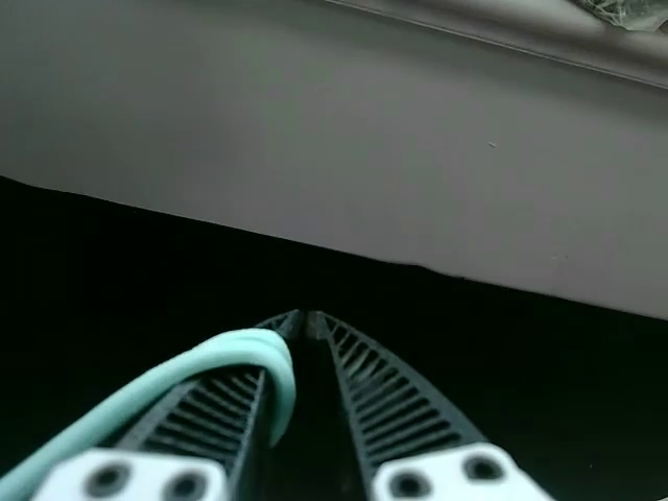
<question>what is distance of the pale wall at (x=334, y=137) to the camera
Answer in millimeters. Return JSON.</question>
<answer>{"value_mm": 281}</answer>
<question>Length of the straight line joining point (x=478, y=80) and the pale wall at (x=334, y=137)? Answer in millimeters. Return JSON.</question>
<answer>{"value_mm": 86}</answer>
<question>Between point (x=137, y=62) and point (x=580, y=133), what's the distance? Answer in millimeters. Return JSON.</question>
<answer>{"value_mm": 253}</answer>
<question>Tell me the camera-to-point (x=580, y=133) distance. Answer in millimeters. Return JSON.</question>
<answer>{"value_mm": 275}</answer>
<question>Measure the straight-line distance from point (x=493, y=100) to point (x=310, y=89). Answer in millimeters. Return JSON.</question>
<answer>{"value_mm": 103}</answer>
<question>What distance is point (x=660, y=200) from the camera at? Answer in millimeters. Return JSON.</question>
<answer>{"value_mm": 286}</answer>
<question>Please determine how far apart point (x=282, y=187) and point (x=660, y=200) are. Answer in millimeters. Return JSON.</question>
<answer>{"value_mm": 230}</answer>
